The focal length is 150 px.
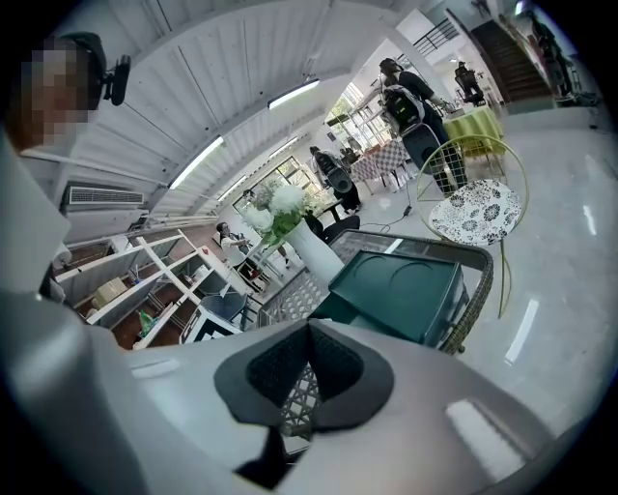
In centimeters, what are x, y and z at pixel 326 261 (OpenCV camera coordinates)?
(4.6, 3.7, 36.7)

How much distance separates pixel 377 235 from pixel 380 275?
0.29 meters

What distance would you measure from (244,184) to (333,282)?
488.8 centimetres

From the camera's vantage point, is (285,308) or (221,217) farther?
(221,217)

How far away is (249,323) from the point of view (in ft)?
6.60

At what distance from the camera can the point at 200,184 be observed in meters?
3.02

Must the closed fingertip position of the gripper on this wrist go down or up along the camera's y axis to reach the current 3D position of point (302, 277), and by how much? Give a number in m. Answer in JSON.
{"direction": "down", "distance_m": 0.090}

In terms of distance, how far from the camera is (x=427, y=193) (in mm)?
1608

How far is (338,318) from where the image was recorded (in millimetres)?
340

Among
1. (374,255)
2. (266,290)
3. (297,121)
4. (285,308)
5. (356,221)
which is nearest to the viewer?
(374,255)

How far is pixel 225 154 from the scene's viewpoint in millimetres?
2811

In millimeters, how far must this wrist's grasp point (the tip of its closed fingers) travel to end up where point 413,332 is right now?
171

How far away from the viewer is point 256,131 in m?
2.89

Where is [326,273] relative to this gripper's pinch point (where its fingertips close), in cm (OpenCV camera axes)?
(5.3, 1.4, 26.3)

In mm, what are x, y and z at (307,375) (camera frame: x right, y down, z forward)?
(-3, 316, 290)

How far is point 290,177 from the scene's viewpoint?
4.47 metres

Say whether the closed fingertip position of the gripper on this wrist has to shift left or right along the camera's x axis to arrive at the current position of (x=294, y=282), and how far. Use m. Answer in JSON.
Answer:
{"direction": "left", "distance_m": 0.060}

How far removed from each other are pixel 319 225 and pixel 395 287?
1.33 m

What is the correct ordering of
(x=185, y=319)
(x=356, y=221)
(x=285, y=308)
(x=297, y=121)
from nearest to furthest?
(x=285, y=308) < (x=356, y=221) < (x=185, y=319) < (x=297, y=121)

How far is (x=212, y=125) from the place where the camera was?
1748 mm

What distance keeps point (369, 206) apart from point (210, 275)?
10.782 ft

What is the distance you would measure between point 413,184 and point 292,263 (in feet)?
9.03

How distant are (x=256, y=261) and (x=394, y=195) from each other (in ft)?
8.35

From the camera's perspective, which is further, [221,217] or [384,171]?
[221,217]

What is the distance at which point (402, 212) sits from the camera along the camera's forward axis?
1780mm

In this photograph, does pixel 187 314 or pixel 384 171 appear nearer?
pixel 187 314

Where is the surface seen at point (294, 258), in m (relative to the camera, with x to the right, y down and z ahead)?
(-0.323, 0.248, 3.114)
